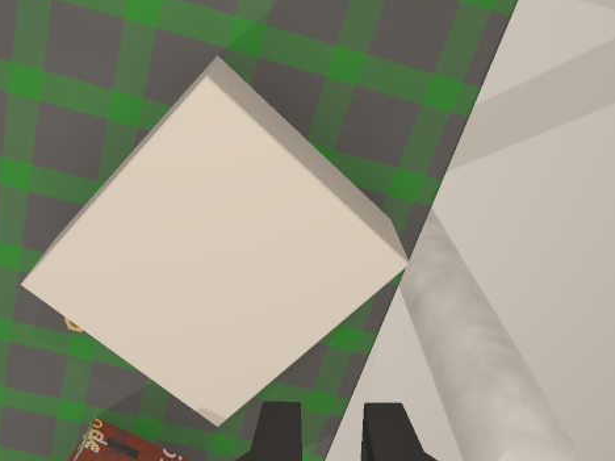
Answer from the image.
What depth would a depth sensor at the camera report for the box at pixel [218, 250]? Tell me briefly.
Maybe 284 mm.
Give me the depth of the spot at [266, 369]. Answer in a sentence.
It's about 312 mm away.
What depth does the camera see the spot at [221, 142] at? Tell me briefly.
Depth: 263 mm.
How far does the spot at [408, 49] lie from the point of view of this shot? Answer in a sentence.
The spot at [408, 49] sits about 305 mm away.
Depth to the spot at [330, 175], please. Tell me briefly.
Maybe 300 mm.
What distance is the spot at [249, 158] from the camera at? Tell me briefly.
Roughly 267 mm from the viewpoint.
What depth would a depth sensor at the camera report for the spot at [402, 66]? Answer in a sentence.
The spot at [402, 66] sits about 308 mm away.
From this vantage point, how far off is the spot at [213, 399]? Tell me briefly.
Somewhere near 318 mm.
